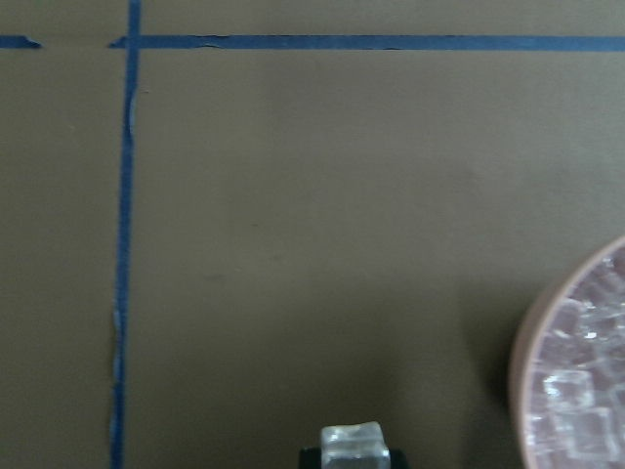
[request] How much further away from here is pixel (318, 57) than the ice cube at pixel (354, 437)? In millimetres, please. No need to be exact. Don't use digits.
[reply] one hundred sixty-six millimetres
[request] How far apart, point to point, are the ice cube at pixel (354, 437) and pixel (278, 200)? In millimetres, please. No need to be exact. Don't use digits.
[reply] one hundred ninety-seven millimetres
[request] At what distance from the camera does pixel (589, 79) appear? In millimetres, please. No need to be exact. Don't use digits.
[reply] three hundred seven millimetres
